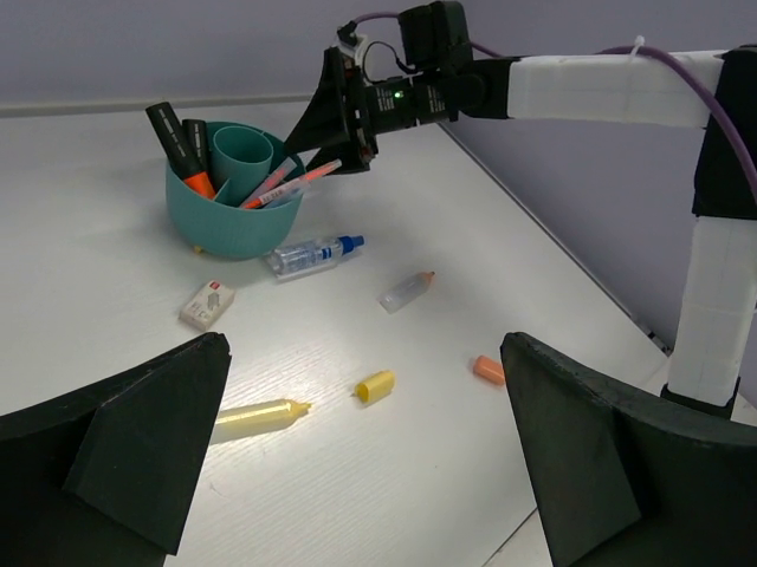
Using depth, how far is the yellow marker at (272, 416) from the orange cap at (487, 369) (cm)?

26.3 cm

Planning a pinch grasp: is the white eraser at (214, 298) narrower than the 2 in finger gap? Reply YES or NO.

YES

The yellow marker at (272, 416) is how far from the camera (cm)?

42.8 cm

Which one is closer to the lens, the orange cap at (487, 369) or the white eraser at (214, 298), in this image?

the white eraser

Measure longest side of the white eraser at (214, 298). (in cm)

5.4 cm

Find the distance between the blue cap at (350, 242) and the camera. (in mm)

591 mm

